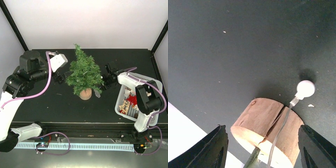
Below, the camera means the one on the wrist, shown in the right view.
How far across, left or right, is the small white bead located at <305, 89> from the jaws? Probably 4.0 centimeters right.
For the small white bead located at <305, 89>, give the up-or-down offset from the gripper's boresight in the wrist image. Should be 1.1 centimeters up.
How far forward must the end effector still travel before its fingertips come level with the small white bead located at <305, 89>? That'd be 4.4 centimeters.
